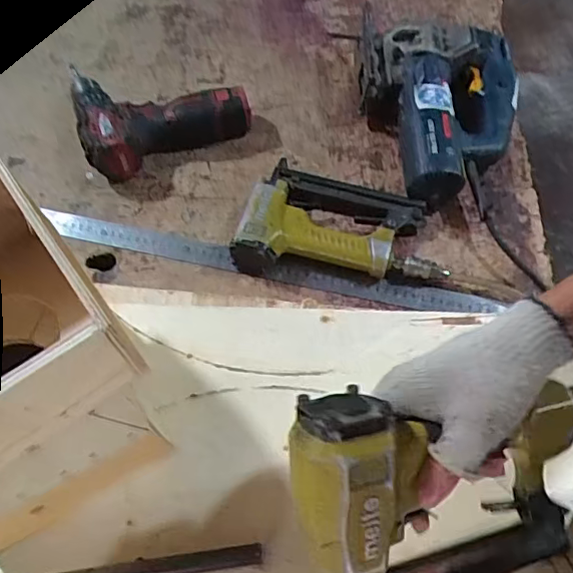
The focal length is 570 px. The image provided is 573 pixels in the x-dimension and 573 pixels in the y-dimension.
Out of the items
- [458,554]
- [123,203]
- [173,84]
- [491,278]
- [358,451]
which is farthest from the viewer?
[173,84]

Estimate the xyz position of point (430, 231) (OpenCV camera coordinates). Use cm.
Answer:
(16.7, -6.3, 65.8)

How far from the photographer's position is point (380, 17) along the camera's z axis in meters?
0.82

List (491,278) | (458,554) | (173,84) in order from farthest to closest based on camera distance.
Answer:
(173,84), (491,278), (458,554)

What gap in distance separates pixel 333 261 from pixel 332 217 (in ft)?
0.23

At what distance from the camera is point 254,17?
2.826 feet

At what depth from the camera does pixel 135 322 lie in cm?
57.7

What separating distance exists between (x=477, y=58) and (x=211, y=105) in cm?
33.1

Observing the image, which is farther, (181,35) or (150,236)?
(181,35)

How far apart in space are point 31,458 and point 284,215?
13.69 inches

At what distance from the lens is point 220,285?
628mm

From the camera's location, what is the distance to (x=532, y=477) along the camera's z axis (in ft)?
1.36

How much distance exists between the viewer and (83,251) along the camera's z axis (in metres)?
0.65

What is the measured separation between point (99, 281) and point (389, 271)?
12.59 inches

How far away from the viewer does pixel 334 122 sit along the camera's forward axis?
0.73m

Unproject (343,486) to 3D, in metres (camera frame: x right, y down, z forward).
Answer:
(0.032, 0.114, 0.323)

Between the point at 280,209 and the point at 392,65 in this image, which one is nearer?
the point at 280,209

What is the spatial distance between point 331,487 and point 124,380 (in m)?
0.20

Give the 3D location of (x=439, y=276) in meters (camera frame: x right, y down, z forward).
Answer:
(0.165, -0.010, 0.611)

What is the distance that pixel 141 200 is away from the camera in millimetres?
688

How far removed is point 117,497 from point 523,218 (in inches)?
20.70

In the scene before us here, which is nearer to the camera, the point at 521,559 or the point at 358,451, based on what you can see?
the point at 358,451

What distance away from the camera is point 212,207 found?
0.68 m
